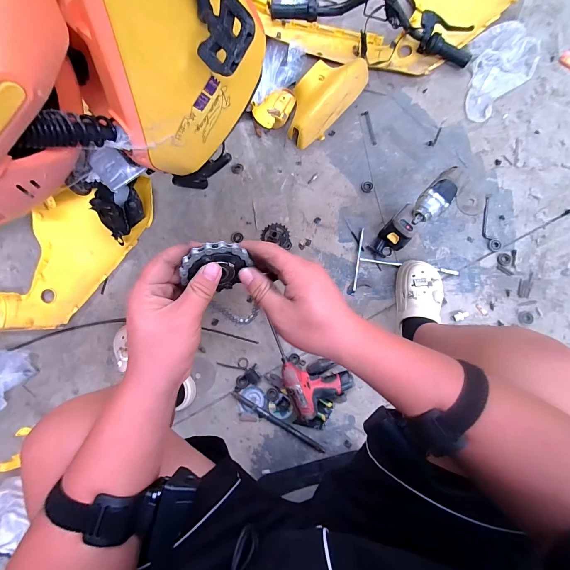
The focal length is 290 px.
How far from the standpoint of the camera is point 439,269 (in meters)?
0.86

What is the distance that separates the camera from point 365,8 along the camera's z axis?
938 millimetres

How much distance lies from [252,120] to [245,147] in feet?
0.31

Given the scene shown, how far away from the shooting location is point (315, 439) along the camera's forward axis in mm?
818

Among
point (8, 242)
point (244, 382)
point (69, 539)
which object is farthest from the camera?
point (8, 242)

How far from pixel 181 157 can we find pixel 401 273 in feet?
2.12

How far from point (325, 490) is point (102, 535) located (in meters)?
0.32

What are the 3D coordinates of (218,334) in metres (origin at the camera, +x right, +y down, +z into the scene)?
(-0.198, 0.148, 0.872)

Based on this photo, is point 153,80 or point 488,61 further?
point 488,61

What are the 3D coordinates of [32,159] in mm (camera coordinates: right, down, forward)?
(-380, -189, 445)

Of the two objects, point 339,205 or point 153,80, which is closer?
point 153,80

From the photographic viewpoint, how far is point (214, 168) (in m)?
0.71

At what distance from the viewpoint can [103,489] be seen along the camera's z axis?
250mm

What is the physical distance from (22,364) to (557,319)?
5.175ft

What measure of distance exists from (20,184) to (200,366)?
0.58 metres

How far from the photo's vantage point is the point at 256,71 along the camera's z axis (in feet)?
1.95

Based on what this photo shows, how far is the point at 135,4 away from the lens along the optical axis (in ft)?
1.19

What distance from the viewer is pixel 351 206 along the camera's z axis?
906 mm

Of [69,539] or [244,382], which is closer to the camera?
[69,539]

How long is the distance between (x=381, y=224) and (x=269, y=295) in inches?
28.13

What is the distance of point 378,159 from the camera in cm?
92.8

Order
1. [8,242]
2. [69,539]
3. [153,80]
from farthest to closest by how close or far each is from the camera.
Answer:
[8,242], [153,80], [69,539]

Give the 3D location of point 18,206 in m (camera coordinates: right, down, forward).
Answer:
(-0.454, -0.133, 0.503)
